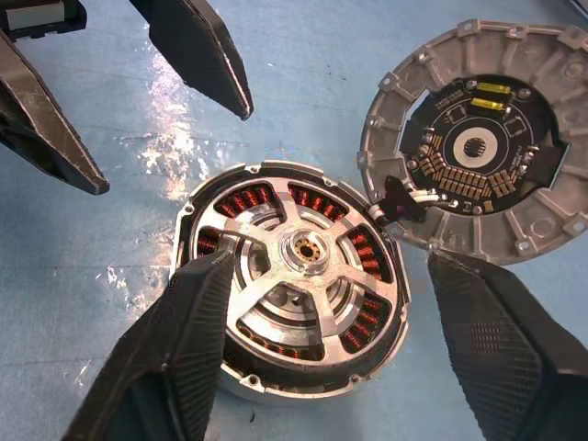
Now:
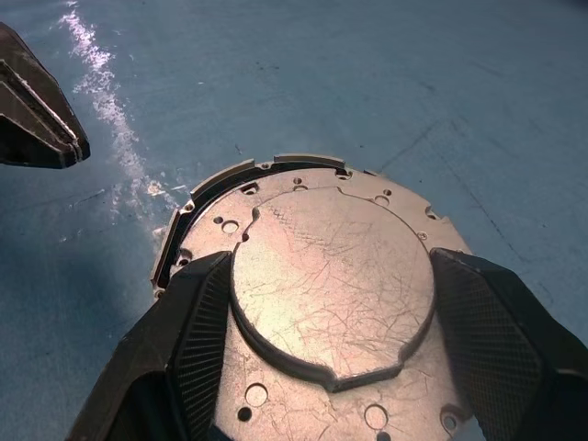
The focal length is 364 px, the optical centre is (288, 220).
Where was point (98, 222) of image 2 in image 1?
[136, 165]
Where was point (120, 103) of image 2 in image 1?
hidden
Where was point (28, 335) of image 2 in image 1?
[46, 244]
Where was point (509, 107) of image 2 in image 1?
hidden
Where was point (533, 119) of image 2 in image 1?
hidden
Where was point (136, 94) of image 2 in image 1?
hidden
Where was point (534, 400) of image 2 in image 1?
on the gripper
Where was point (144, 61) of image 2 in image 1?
[227, 20]
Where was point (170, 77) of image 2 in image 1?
[245, 47]
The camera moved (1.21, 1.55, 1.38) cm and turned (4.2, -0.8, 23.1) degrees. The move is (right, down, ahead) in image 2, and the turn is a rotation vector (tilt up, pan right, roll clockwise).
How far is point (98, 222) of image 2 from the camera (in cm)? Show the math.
Same point in image 1: (136, 165)
Lens distortion: small
With the camera's turn undone = (136, 165) rotated by (-4.2, 0.8, -23.1) degrees = (138, 254)
Parallax in x = 138 - 98 = 40 px
Pixels from centre = 138 - 288 = -150 px
Depth = (focal length · move right - pixels from centre · move ahead) / parallax = (364 · 1.21 - (-150) · 1.38) / 40 = (440.44 - (-207)) / 40 = 647.44 / 40 = 16.2 cm
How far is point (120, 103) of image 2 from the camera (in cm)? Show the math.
Same point in image 1: hidden, so can't triangulate
Estimated depth ≈ 21.9 cm
